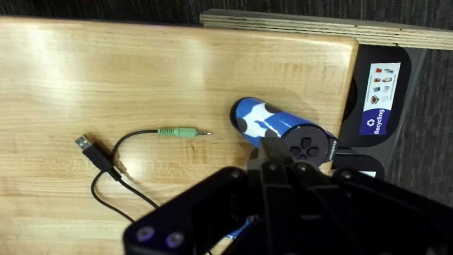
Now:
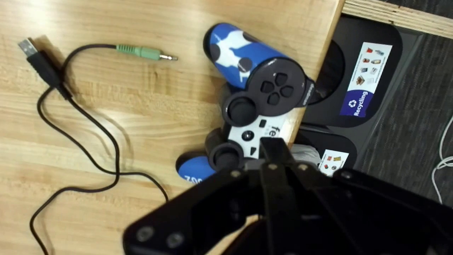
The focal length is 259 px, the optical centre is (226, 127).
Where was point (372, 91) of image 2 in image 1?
[388, 108]
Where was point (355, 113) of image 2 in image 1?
[375, 131]
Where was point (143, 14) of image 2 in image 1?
[177, 100]
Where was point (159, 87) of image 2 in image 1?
[197, 158]
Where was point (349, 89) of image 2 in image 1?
[365, 109]
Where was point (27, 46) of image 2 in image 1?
[83, 141]
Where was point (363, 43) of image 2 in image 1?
[371, 64]
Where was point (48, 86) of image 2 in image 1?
[99, 170]
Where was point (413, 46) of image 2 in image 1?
[420, 54]
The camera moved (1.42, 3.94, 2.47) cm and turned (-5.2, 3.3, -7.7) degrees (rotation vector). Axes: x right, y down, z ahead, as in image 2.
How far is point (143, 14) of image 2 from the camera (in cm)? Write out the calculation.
In image 1: (177, 100)
Lens distortion: small
Without the rotation = (177, 100) rotated by (5.2, -3.3, 7.7) degrees = (166, 68)
Shift in y = 68 − 14 = 54 px
Pixels from centre = 68 − 127 = -59 px
Depth = (focal length × move down − pixels from centre × move ahead) / shift = (259 × 3.94 − (-59) × 2.47) / 54 = (1020.46 − (-145.73)) / 54 = 1166.19 / 54 = 21.6 cm
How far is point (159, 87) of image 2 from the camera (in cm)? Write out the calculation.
In image 1: (197, 158)
Lens distortion: small
Without the rotation = (197, 158) rotated by (5.2, -3.3, 7.7) degrees = (180, 129)
Shift in y = 129 − 87 = 42 px
Pixels from centre = 129 − 127 = 2 px
Depth = (focal length × move down − pixels from centre × move ahead) / shift = (259 × 3.94 − 2 × 2.47) / 42 = (1020.46 − 4.94) / 42 = 1015.52 / 42 = 24.2 cm
